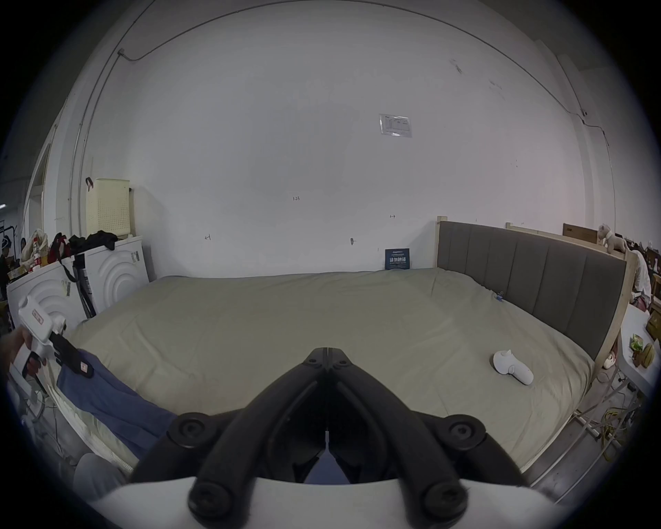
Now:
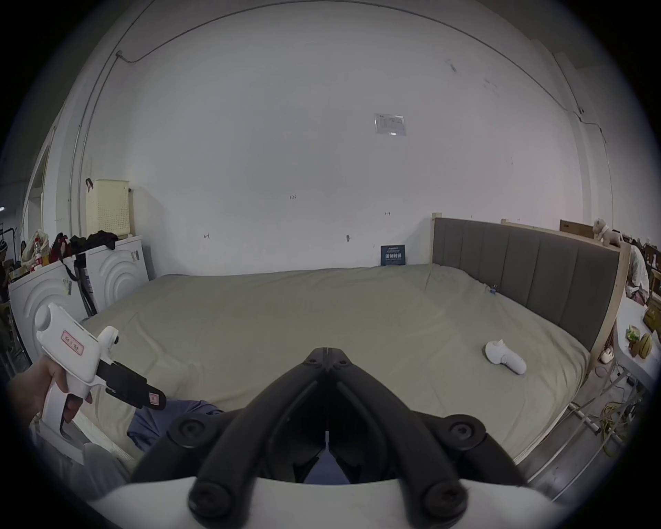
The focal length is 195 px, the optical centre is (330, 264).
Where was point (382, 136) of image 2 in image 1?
[386, 137]
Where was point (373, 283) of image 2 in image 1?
[378, 288]
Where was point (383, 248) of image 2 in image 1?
[387, 251]
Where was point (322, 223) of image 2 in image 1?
[325, 225]
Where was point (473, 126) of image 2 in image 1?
[478, 129]
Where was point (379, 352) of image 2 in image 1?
[386, 362]
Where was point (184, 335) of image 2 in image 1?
[183, 341]
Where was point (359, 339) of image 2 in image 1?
[365, 347]
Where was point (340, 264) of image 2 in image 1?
[343, 267]
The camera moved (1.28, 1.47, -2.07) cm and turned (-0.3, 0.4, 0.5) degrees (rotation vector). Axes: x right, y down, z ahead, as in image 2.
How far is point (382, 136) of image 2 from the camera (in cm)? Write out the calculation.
In image 1: (386, 137)
Lens distortion: too large to triangulate
Depth: about 108.4 cm
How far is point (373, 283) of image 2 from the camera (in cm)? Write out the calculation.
In image 1: (378, 288)
Lens distortion: small
Corrected for the turn = (378, 288) rotated by (0.3, -0.4, -0.5) degrees = (377, 287)
Disparity in x = 377 - 373 = 4 px, too small to triangulate
Depth: about 90.2 cm
